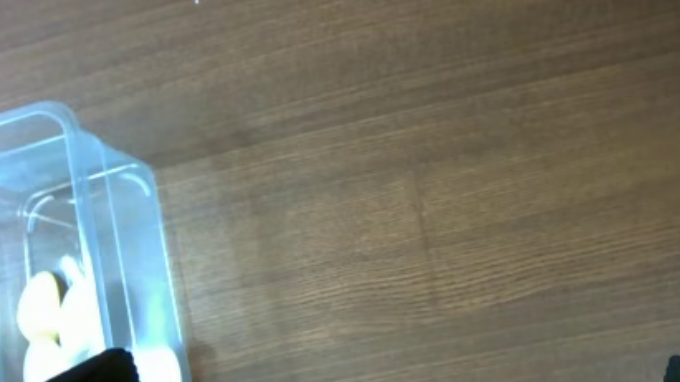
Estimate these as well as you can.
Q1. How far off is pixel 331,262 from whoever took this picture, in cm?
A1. 37.0 cm

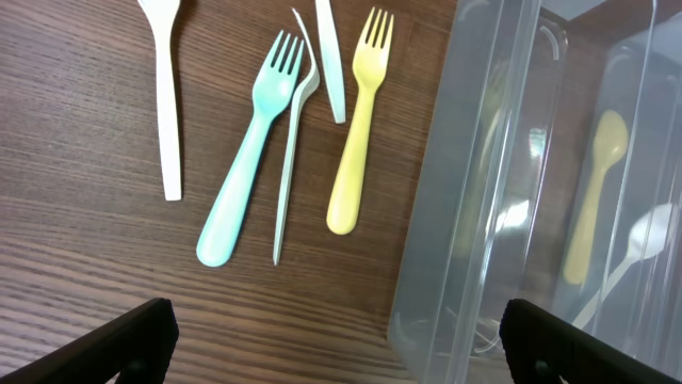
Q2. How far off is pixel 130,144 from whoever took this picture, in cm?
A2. 21.3 cm

